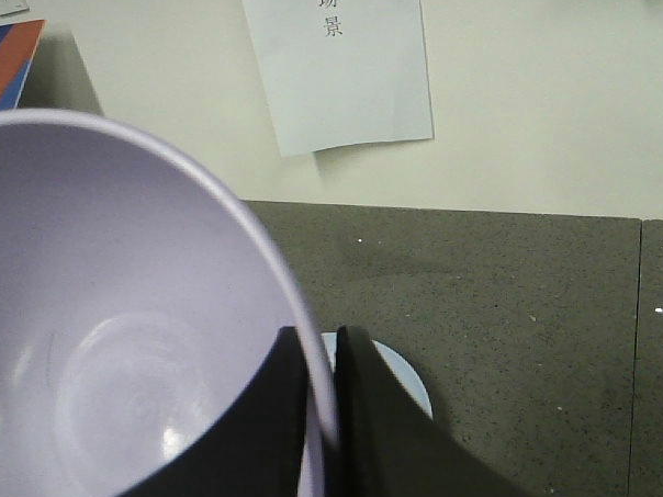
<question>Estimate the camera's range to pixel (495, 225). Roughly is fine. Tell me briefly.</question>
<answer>Its depth is about 0.71 metres.</answer>
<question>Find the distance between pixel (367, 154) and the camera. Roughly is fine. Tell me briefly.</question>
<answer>Maybe 0.77 metres.</answer>
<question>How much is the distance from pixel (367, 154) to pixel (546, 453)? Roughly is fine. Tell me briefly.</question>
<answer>About 0.46 metres, straight-line.</answer>
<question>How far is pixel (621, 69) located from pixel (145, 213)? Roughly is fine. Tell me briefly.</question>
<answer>Approximately 0.58 metres.</answer>
